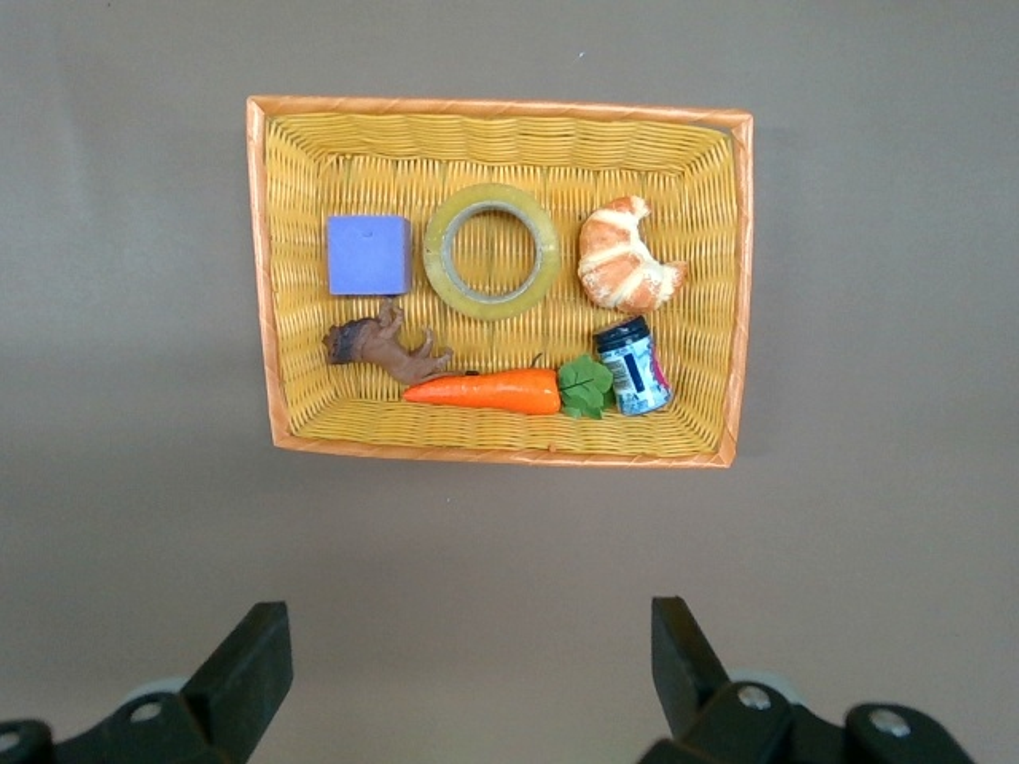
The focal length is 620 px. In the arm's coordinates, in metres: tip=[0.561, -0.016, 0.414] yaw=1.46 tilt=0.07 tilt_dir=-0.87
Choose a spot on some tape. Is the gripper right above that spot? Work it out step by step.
Tape: pixel (483, 198)
Where the gripper would land: (517, 378)
Offset right in the picture ≈ -0.026 m
Offset up in the picture ≈ 0.152 m
Picture right, in the arm's axes = (cos(yaw), sin(yaw)) = (cos(1.46), sin(1.46)) = (0.111, 0.994)
Picture up, in the arm's axes = (-sin(yaw), cos(yaw)) = (-0.994, 0.111)
Move = offset right * picture right + offset up * picture up = -0.026 * (0.111, 0.994) + 0.152 * (-0.994, 0.111) = (-0.154, -0.009) m
Target = tip + move = (0.561, -0.016) + (-0.154, -0.009) = (0.407, -0.025) m
Distance to move = sqrt((-0.154)^2 + (-0.009)^2) = 0.154 m
Lined up (within 0.02 m)? 0.154 >= 0.02, so no
